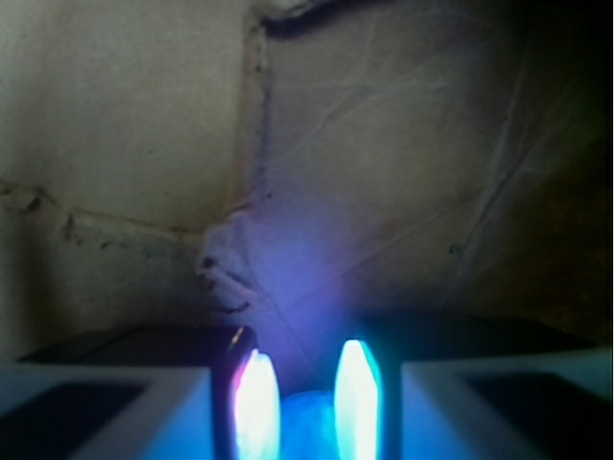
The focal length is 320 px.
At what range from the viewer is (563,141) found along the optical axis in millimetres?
61

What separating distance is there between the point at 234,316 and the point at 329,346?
0.021 metres

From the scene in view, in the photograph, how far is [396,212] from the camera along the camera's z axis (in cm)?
6.3

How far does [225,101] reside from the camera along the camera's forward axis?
0.170ft

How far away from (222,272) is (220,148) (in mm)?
22

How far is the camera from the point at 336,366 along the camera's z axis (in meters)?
0.069

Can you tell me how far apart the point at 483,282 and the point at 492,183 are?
0.022 meters

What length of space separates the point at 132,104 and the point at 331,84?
0.033 m

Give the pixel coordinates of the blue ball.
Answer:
(308, 430)

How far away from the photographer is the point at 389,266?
0.215 feet

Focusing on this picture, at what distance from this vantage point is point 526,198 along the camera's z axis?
6.4cm

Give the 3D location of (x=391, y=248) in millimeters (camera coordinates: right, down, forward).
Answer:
(21, 3, 65)

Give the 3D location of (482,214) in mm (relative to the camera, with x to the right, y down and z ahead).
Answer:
(41, -4, 67)

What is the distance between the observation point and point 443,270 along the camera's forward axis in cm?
6.9

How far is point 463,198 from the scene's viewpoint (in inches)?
2.58
